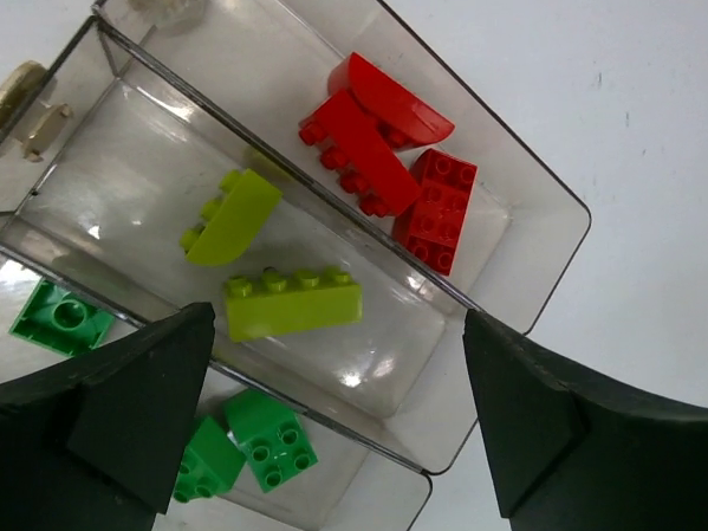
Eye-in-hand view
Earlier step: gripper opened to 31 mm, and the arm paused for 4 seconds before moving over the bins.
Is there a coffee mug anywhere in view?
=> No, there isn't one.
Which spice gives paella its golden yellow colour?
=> Saffron
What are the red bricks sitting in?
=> A clear plastic bin
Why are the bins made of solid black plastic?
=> They aren't black; the bins are made of clear, see-through plastic.
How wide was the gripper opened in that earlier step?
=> The gripper was opened to 31 mm.
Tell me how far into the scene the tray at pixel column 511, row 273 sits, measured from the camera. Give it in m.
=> about 0.268 metres
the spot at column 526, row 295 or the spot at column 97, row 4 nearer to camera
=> the spot at column 97, row 4
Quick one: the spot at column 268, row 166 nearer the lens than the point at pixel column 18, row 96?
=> no
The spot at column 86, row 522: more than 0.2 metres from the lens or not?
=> no
